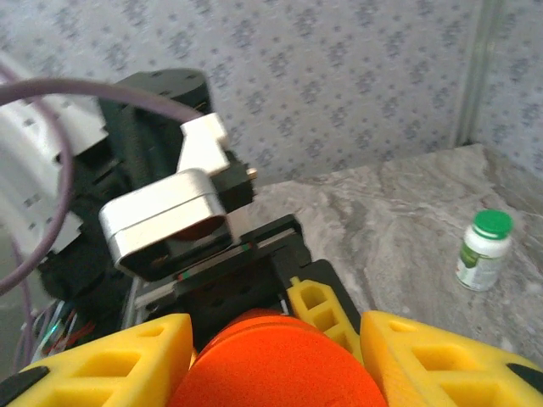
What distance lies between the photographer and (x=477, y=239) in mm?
401

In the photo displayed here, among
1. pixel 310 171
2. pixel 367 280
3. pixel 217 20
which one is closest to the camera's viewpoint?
pixel 367 280

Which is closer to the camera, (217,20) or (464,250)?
(464,250)

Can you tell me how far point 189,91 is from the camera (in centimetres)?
18.7

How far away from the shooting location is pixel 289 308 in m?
0.159

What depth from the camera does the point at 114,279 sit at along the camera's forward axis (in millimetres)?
491

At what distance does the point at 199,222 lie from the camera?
0.117 metres

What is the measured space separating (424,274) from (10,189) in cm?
53.1

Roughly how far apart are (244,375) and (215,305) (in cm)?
9.8

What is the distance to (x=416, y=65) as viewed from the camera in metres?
0.680

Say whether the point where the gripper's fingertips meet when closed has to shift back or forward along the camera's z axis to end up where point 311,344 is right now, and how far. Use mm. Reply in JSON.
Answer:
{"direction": "back", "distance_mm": 19}

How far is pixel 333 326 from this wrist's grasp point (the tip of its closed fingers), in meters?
0.071

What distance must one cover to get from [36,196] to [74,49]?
13.35 inches

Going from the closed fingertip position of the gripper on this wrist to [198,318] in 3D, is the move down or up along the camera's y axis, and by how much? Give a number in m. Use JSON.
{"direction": "down", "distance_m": 0.021}

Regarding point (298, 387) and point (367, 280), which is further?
point (367, 280)

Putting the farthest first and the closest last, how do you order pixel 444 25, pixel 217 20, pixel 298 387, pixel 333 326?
pixel 444 25 → pixel 217 20 → pixel 333 326 → pixel 298 387

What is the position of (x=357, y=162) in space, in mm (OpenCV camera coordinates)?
(204, -100, 797)

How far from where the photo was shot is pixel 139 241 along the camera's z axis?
0.368ft

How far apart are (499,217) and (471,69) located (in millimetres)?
443

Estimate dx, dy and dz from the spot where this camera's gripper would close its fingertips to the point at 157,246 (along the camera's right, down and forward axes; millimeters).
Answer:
(-42, -20, 23)

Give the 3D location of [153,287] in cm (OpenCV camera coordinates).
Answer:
(-6.3, 4.4, 17.5)

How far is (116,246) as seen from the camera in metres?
0.112

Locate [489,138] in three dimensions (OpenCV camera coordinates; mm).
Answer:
(474, -143, 716)

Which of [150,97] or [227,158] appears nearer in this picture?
[227,158]

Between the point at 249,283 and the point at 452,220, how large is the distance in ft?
1.631

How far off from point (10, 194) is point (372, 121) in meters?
0.660

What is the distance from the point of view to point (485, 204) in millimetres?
573
